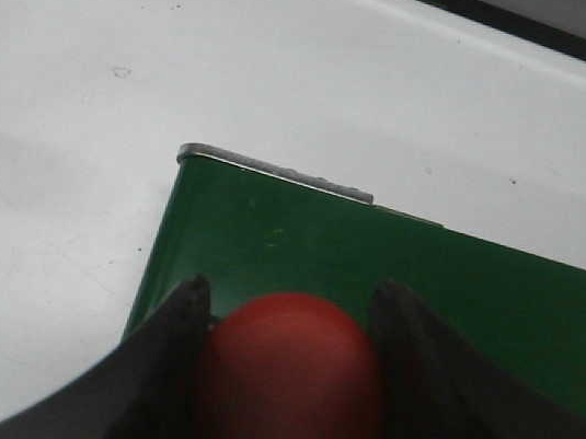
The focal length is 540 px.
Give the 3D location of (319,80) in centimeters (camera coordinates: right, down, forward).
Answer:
(1.6, -8.2, 31.5)

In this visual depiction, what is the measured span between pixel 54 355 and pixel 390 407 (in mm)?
186

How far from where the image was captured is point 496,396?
0.079 m

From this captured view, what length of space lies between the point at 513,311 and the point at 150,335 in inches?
6.78

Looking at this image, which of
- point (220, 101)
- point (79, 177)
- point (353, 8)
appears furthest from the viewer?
point (353, 8)

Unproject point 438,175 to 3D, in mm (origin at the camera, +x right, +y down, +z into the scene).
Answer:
(85, -26, 314)

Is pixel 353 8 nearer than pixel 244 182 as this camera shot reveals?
No

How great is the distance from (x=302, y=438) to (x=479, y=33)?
1.055ft

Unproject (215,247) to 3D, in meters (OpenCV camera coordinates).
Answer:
(-0.029, 0.011, 0.203)

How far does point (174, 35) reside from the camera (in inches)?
11.88

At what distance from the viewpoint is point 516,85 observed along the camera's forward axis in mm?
346

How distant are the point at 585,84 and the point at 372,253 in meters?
0.241

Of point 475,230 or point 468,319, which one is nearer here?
point 468,319

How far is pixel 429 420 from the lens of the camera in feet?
0.292

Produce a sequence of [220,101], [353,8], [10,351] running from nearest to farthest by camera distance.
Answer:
[10,351], [220,101], [353,8]

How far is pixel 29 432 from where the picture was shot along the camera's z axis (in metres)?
0.067

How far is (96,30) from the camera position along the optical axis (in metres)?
0.292

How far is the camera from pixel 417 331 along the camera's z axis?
0.329 feet

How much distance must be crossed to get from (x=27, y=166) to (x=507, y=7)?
307 mm

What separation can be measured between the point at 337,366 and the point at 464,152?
24.5 cm

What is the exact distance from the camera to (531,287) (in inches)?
8.98

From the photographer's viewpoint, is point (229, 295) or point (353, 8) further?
point (353, 8)

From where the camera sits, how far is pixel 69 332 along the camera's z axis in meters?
0.248
